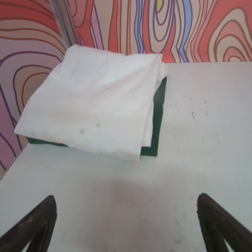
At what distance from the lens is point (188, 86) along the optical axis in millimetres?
327

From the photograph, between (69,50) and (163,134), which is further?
(69,50)

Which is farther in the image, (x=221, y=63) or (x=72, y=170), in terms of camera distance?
(x=221, y=63)

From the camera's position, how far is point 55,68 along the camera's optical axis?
0.883 ft

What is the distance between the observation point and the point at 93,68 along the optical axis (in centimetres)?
26.7

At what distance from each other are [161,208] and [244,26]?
452 millimetres

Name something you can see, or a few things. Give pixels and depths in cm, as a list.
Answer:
- folded white t-shirt [92,102]: 22.6 cm
- folded dark green t-shirt [158,113]: 27.1 cm

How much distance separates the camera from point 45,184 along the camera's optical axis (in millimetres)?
215

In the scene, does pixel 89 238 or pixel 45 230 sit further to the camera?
pixel 89 238

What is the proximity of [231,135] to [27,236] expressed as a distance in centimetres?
27.6

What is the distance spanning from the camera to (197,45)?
40.0 cm

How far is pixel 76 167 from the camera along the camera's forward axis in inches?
8.94

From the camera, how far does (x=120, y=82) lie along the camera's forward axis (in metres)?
0.248

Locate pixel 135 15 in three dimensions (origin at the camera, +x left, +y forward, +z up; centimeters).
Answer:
(-2.7, 38.4, 28.6)

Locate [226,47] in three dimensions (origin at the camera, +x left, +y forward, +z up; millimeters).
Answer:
(-277, 389, 204)

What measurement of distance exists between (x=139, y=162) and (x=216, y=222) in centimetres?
14.5

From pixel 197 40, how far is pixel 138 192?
41.1 cm

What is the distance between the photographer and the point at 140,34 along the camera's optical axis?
412 millimetres
